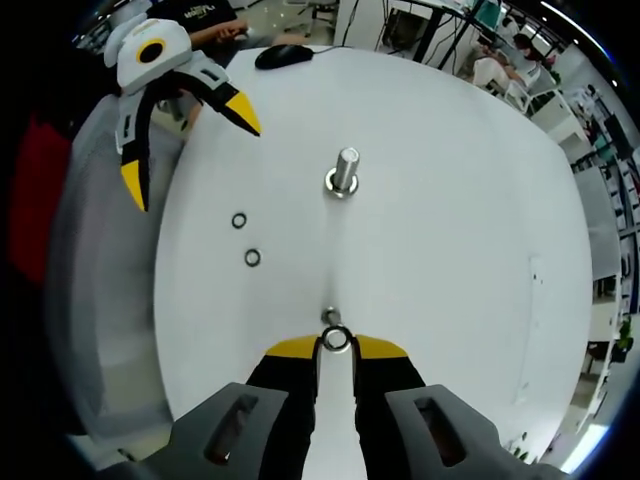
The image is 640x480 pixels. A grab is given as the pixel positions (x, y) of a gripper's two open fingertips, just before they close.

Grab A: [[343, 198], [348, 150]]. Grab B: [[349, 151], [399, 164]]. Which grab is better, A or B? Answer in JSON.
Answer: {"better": "A", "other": "misses"}

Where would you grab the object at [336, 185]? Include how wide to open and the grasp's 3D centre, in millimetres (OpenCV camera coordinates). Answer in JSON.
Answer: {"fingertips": [[325, 167], [363, 179]], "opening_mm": 40, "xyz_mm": [17, -71, 202]}

